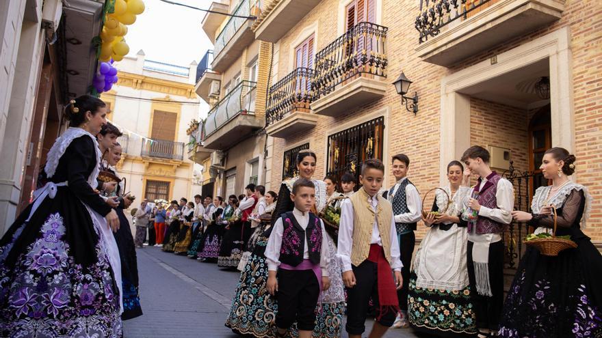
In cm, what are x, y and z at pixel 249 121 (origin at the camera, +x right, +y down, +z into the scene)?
(-183, -170, 1747)

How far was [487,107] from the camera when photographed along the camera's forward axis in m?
9.16

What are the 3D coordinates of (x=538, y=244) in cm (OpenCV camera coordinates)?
(214, 68, 443)

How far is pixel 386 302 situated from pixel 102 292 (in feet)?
7.24

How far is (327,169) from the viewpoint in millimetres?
12859

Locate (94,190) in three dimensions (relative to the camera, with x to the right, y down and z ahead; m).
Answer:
(-1.58, 0.16, 3.78)

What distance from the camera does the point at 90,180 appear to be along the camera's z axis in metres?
3.96

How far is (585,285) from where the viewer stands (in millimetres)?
4320

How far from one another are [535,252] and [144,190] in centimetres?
3122

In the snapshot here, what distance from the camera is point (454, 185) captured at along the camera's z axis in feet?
21.3

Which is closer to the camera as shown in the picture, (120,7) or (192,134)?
(120,7)

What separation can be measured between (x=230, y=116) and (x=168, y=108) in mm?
17961

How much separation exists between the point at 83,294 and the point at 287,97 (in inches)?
460

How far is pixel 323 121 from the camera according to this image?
1334 centimetres

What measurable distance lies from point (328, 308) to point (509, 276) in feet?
13.5

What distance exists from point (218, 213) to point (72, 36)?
7.69m

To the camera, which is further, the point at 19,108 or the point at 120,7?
the point at 120,7

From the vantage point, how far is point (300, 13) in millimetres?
15211

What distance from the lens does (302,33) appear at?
15219 mm

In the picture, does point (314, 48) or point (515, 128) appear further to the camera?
point (314, 48)

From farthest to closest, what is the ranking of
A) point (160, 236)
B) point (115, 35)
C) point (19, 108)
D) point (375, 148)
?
point (160, 236), point (375, 148), point (115, 35), point (19, 108)

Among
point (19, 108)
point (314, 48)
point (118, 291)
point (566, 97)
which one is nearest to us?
point (118, 291)

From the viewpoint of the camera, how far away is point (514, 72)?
7.82 meters
